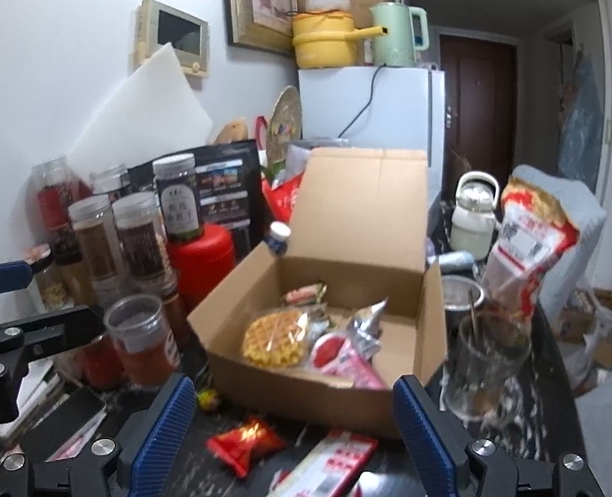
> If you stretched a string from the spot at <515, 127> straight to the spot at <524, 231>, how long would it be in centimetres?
370.4 centimeters
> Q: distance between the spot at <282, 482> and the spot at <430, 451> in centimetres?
24.8 centimeters
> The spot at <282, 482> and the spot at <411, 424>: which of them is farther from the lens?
the spot at <282, 482>
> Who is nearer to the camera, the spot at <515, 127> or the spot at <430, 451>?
the spot at <430, 451>
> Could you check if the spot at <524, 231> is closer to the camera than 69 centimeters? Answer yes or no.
yes
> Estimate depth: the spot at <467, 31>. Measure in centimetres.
286.5 centimeters
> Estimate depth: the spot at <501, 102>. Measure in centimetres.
311.7 centimeters
